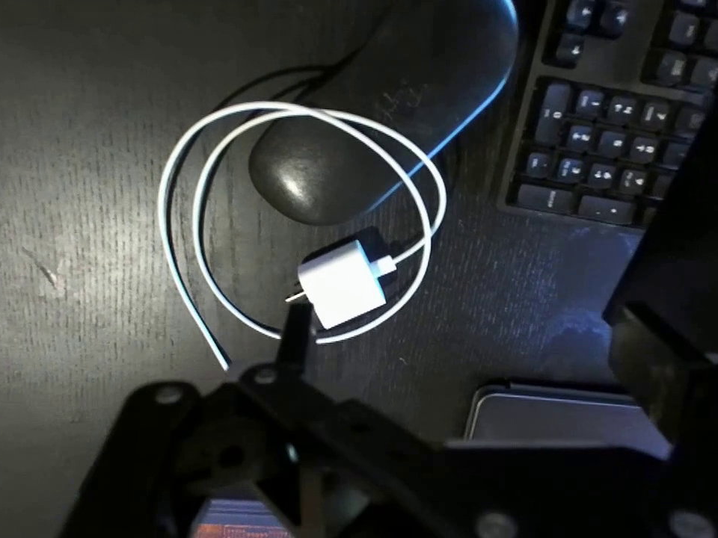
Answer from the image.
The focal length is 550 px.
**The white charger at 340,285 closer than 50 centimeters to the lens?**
Yes

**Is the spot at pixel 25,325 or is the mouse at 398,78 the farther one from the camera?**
spot at pixel 25,325

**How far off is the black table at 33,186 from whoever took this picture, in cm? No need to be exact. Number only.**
33

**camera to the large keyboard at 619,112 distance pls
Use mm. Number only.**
301

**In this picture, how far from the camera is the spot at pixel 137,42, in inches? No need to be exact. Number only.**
12

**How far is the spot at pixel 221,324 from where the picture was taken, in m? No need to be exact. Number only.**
0.37

